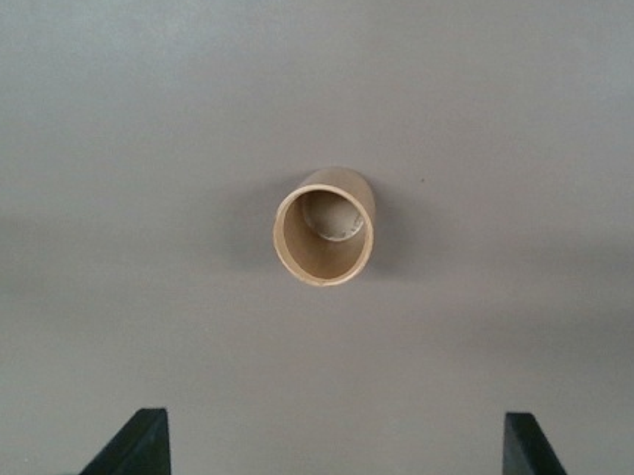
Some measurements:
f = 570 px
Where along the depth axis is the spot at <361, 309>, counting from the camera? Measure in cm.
59.9 cm

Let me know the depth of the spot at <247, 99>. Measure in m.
0.559 m

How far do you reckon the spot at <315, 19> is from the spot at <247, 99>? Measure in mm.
100 mm

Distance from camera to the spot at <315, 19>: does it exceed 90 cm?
no

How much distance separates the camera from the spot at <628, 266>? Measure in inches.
21.8 in

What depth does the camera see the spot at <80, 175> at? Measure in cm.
59.7 cm

